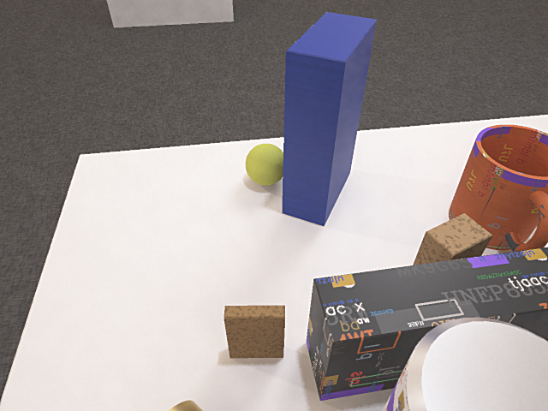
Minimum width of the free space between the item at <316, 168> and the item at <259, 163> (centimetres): 1.2 cm
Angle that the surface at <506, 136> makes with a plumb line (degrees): 1 deg
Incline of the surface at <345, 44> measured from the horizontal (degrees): 0 deg
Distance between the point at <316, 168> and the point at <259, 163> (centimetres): 7.0 cm
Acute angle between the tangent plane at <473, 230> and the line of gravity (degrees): 90 deg
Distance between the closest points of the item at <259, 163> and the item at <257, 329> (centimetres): 15.3 cm
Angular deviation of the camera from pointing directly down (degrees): 46 deg
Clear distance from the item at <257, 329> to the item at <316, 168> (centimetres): 11.6 cm
